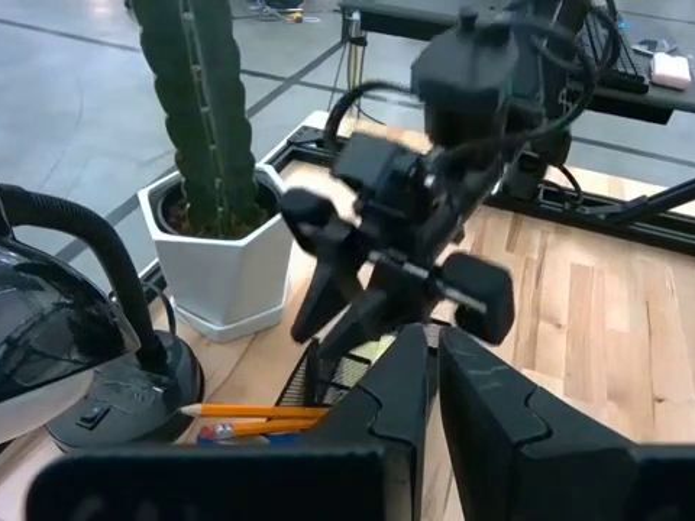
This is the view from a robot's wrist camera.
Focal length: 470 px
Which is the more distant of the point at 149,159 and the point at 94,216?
The point at 149,159
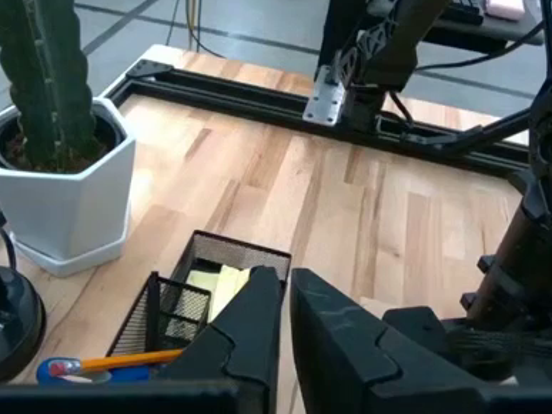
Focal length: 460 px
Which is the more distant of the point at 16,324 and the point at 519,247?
The point at 16,324
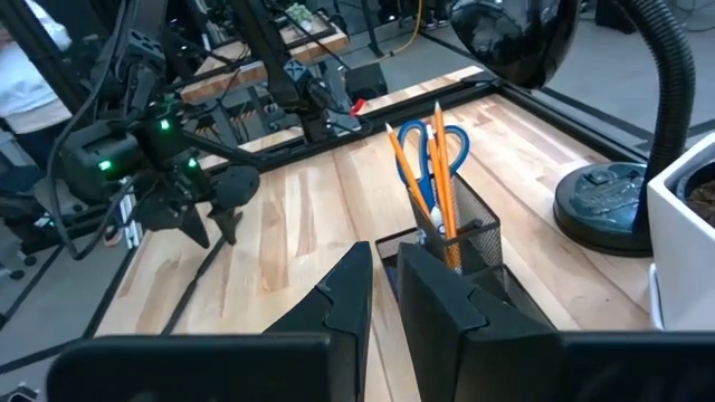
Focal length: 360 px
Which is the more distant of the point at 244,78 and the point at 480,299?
The point at 244,78
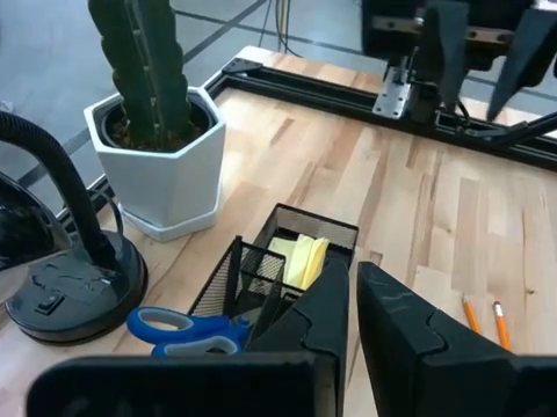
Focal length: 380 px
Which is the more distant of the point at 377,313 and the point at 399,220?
The point at 399,220
